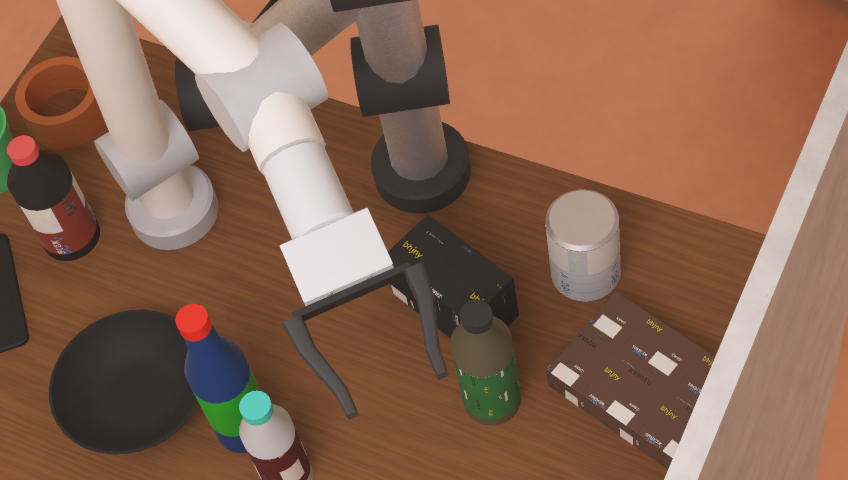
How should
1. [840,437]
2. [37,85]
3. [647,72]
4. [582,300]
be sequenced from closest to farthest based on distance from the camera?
[582,300] < [37,85] < [840,437] < [647,72]

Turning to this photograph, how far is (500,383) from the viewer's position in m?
1.602

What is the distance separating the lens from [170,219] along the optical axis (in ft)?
5.947

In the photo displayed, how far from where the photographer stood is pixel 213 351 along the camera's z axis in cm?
154.3

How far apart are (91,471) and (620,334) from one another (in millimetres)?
561

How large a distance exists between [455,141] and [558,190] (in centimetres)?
12.6

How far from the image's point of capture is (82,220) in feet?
5.924

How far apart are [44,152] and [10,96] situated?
268mm

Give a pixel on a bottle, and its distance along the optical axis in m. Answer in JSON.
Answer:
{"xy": [215, 374], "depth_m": 1.560}

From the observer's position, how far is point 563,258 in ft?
5.477

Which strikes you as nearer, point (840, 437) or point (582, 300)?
point (582, 300)

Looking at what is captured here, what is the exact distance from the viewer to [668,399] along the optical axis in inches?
63.95

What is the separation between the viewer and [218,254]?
1.823m

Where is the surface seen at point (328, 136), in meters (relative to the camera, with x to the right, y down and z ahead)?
(-0.110, -0.119, 1.890)

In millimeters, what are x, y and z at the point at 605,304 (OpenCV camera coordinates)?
(186, 66, 1689)

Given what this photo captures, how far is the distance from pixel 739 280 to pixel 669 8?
1333mm

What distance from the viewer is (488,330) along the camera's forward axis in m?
1.547

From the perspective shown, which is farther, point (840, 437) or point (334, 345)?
point (840, 437)

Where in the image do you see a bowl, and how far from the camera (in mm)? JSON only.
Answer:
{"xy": [123, 383], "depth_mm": 1746}
